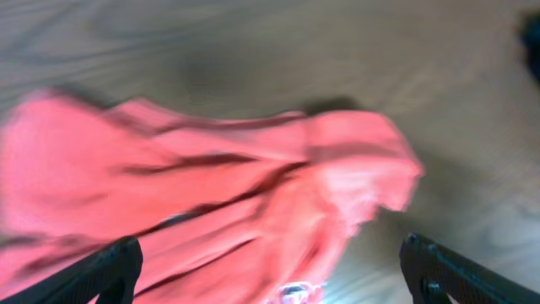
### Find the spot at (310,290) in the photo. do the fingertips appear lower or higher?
Higher.

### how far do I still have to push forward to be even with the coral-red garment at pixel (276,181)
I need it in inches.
7.7 inches.

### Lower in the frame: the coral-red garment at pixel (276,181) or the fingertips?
The fingertips.

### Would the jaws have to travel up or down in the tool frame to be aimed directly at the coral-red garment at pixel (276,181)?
Down.

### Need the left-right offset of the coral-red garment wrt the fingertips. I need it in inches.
0.2 inches right.

